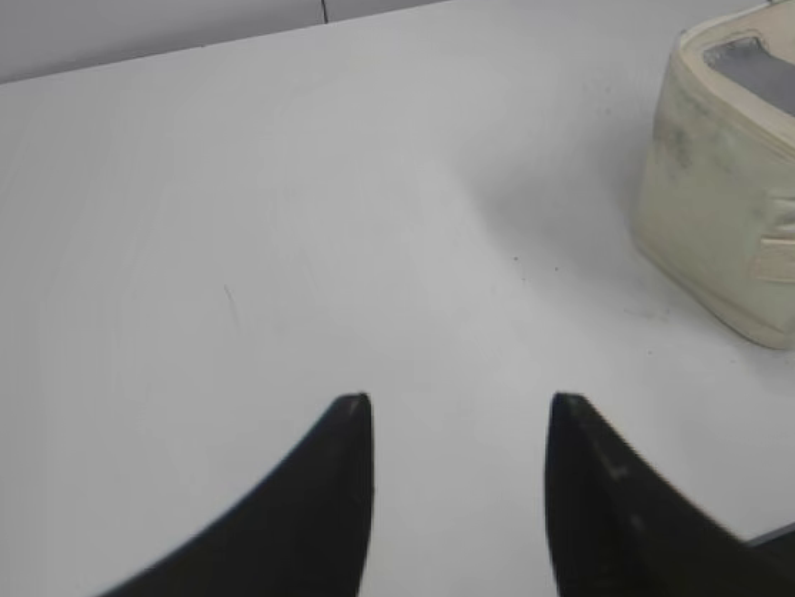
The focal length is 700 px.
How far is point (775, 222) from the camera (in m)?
0.356
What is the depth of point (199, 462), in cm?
38.2
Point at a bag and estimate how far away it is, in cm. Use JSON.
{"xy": [770, 177], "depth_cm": 34.5}
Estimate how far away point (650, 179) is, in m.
0.434
